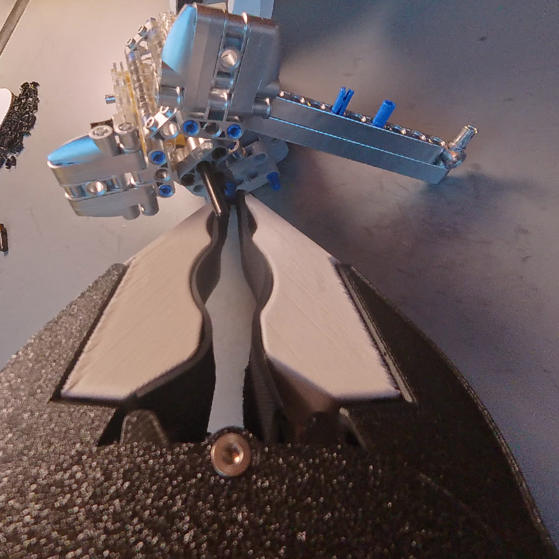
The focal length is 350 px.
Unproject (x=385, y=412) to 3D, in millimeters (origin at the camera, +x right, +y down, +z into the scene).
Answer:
(18, 23, 69)

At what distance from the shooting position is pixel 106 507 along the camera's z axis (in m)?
0.048

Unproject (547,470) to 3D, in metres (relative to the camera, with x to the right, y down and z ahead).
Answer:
(0.077, 0.054, 0.122)

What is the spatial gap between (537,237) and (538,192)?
0.70 inches

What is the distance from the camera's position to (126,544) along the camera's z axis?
0.046 meters

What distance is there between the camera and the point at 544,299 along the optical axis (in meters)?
0.131

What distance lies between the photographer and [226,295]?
168mm

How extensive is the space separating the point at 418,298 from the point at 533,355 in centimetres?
3.7

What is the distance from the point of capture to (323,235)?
15.9cm

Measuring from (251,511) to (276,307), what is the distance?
0.043m

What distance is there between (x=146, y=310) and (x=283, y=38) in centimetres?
19.4

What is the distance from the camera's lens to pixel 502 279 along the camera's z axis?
135 mm

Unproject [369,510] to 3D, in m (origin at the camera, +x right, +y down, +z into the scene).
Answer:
(0.011, 0.030, 0.053)

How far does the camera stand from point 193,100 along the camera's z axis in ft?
0.324

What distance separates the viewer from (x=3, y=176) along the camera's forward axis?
0.834 ft

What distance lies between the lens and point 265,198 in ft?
0.566

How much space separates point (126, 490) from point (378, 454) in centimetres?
3.9
